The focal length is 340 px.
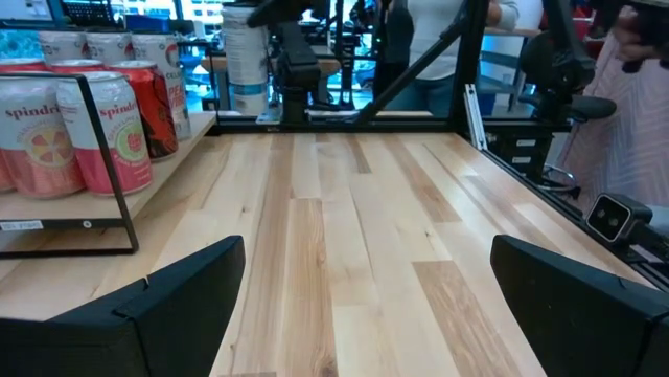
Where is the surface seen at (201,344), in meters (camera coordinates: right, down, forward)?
(-0.033, 0.037, 0.080)

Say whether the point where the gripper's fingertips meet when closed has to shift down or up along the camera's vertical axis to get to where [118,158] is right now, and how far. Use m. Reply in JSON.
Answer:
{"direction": "up", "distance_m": 0.051}

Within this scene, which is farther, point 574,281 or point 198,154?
point 198,154

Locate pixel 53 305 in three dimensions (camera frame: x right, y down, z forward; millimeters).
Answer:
(-235, 95, 278)

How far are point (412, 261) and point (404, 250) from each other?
0.065 feet

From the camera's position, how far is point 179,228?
38.9 cm

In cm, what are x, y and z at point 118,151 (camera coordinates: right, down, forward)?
(-21.6, -3.8, 33.1)

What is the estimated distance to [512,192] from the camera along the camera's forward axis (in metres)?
0.506

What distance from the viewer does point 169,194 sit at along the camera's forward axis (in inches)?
18.38

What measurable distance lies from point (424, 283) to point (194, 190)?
1.126ft

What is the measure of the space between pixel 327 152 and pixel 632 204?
444 mm

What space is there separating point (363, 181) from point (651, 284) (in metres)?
0.350

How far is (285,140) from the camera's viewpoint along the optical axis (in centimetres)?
67.9

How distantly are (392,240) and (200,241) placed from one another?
0.215 metres

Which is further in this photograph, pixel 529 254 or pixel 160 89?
pixel 160 89

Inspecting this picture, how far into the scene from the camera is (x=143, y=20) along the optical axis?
301.5cm

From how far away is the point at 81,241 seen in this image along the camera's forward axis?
35.9cm

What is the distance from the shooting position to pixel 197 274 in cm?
7.8

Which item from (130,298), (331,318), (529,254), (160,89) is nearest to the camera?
(130,298)

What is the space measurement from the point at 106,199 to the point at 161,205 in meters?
0.093

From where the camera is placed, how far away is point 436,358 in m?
0.245

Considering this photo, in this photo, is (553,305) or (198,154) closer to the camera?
(553,305)

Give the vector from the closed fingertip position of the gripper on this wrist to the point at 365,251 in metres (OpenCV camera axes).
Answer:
(0.020, 0.047, 0.256)

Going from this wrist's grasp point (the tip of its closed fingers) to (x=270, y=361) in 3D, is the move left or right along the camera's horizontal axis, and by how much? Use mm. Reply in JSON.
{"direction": "left", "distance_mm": 58}

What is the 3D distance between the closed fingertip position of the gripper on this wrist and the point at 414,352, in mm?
179

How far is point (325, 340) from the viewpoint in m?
0.258

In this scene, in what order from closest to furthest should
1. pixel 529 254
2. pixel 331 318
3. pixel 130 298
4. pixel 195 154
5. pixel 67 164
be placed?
pixel 130 298
pixel 529 254
pixel 331 318
pixel 67 164
pixel 195 154
